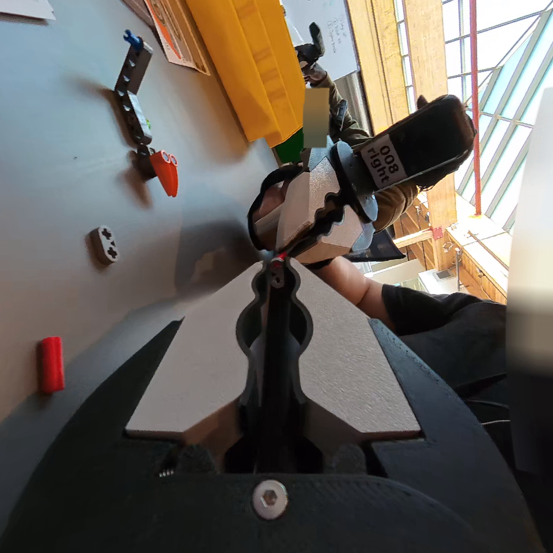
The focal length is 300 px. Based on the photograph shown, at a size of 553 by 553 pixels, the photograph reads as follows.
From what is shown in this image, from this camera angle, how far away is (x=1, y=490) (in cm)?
7.0

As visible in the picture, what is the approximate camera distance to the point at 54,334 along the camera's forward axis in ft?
0.312

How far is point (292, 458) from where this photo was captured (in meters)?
0.190

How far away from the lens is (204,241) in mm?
219

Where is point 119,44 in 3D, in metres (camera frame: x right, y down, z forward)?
(-0.096, -0.143, 0.195)

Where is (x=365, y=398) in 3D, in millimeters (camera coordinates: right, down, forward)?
(21, 29, 69)

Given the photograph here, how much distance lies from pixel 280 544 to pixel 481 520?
0.113ft

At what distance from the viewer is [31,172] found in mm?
107

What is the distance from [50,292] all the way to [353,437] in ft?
0.332

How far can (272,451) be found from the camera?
0.187 metres

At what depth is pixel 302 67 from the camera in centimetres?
111.0

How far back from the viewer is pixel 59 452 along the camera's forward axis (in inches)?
2.36

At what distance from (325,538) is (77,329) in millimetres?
98

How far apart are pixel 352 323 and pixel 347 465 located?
0.044 meters

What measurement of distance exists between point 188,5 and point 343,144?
29.8 centimetres

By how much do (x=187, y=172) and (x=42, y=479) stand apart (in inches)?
8.24

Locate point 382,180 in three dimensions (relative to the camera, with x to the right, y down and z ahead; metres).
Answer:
(0.097, -0.085, 0.275)

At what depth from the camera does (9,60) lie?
114 mm
